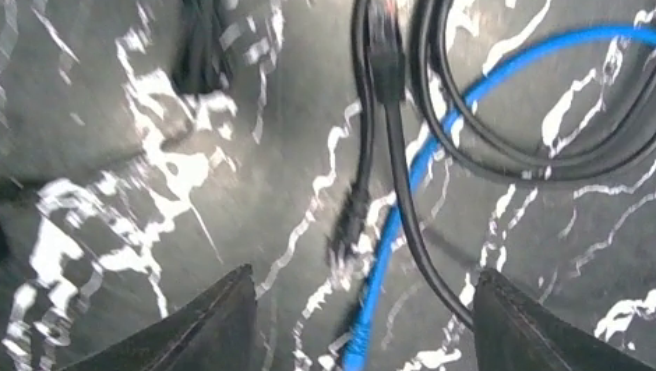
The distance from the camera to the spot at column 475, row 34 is 10.4 in.
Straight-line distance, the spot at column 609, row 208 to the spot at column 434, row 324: 4.3 in.
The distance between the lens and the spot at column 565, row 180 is 11.4 in.
